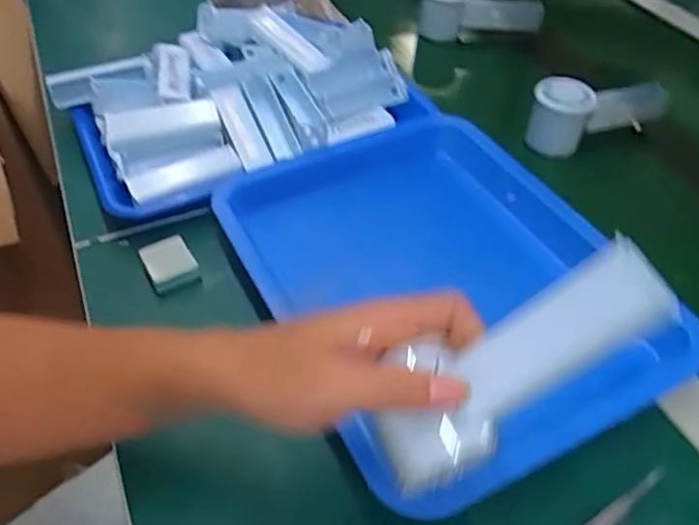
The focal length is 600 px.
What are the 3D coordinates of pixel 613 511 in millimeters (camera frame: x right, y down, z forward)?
(155, 146, 353)

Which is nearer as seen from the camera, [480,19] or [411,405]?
[411,405]

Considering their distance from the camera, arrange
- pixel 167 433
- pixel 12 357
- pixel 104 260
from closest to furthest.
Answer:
pixel 12 357 → pixel 167 433 → pixel 104 260

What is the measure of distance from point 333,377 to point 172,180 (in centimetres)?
34.2

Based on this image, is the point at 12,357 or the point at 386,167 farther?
the point at 386,167

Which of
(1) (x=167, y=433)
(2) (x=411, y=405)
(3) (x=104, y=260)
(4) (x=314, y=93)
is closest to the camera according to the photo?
(2) (x=411, y=405)

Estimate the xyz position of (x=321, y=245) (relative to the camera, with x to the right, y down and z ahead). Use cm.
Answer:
(-2.7, -1.6, 56.2)

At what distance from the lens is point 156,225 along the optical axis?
0.519 metres

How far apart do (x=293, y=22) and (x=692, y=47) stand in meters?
0.566

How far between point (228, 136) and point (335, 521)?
35.6 centimetres

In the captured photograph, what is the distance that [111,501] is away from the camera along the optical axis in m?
0.528

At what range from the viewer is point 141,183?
20.93 inches

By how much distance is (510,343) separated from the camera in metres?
0.263

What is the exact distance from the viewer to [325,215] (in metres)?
0.557

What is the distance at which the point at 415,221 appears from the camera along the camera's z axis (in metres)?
0.556

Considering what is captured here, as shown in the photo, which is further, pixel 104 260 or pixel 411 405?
pixel 104 260

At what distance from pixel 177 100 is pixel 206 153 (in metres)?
0.060

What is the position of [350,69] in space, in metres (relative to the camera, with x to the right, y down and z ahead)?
(0.000, -0.197, 0.617)

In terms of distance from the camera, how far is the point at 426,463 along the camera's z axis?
0.909 ft

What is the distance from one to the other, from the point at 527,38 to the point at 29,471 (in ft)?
2.487

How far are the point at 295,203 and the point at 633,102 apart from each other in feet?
1.163

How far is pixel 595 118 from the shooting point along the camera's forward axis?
0.603 metres

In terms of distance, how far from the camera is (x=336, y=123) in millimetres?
584
